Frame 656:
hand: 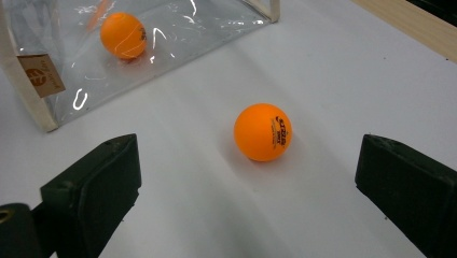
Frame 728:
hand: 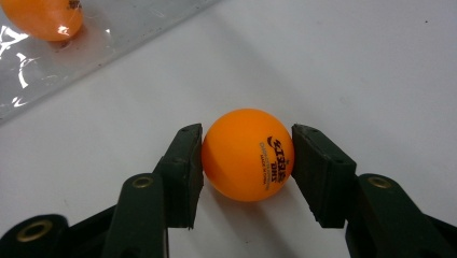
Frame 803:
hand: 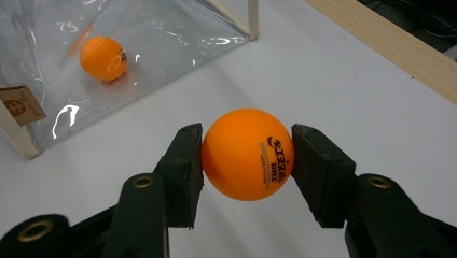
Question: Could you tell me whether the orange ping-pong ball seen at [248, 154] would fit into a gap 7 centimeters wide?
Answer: yes

